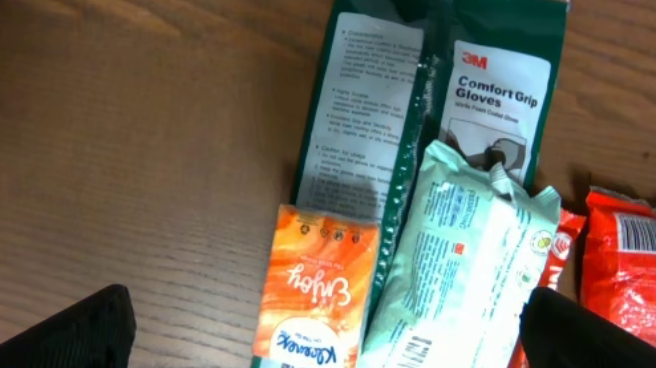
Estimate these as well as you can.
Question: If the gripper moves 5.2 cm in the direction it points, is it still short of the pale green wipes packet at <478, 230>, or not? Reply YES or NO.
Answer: YES

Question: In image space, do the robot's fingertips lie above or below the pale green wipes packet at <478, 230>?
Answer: Below

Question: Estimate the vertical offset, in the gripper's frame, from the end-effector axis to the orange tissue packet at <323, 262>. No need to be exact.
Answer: Down 6 cm

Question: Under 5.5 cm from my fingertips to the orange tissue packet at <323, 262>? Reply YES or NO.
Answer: NO

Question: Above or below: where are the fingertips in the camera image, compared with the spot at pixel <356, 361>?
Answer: Above

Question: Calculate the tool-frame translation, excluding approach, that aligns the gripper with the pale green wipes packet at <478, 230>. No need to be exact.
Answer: Right 8 cm and down 5 cm

